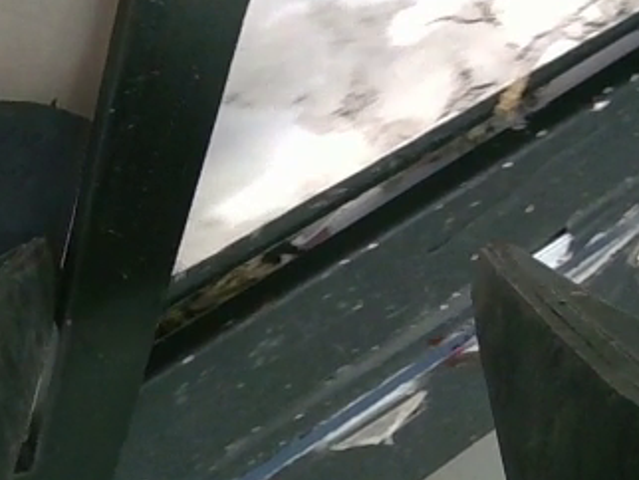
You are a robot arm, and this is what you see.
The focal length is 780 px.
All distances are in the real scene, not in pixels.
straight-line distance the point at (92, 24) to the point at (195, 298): 8 cm.
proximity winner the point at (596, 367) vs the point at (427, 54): The point at (596, 367).
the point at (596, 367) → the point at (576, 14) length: 13 cm.
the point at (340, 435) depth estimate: 25 cm.
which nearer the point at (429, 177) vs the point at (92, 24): The point at (92, 24).
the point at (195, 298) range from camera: 19 cm.
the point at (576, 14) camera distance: 20 cm.
